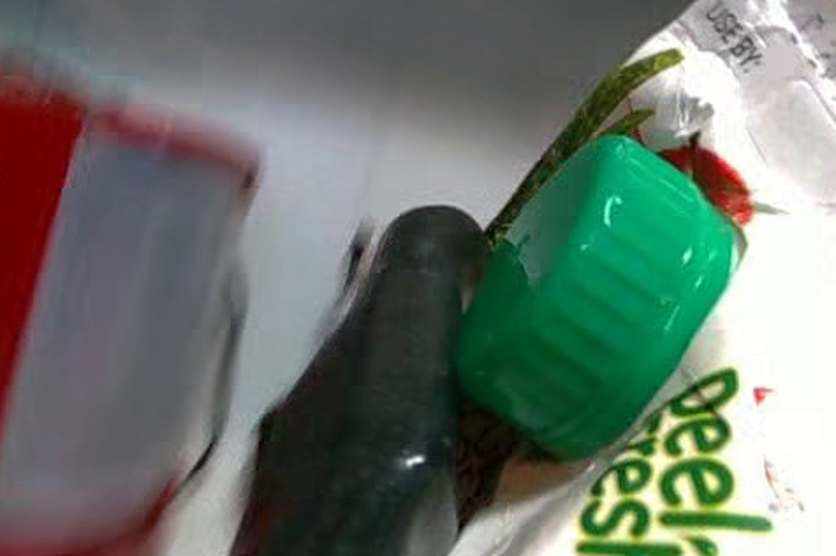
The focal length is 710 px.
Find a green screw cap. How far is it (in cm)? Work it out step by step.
Location: (599, 296)
Edges: (505, 419), (680, 174)
Size in the image = √((680 − 505)² + (419 − 174)²) = 301 px
Actual size ≈ 2.8 cm
Distance from the camera = focal length × actual size ÷ size in the image = 710 × 2.8 ÷ 301 = 6.6 cm
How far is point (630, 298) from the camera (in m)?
0.06
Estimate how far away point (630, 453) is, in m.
0.06
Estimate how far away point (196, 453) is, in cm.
50.8
